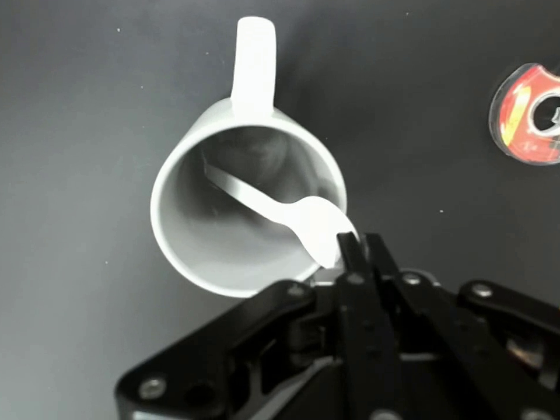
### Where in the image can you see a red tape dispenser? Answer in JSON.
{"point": [543, 119]}

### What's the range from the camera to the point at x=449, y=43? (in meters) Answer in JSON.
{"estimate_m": 0.27}

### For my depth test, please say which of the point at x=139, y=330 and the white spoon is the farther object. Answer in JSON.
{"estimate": "point at x=139, y=330"}

